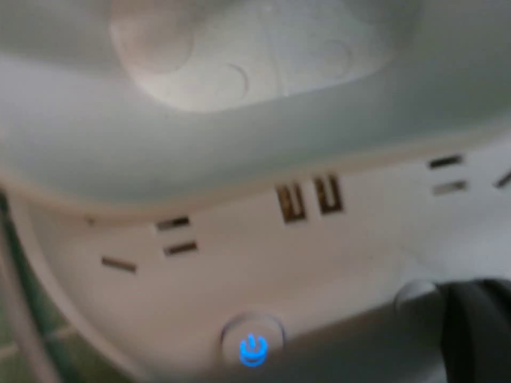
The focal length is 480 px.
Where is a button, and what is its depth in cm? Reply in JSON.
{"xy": [254, 331], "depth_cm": 11.6}
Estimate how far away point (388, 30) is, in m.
0.10
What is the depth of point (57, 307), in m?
0.12
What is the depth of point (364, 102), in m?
0.10
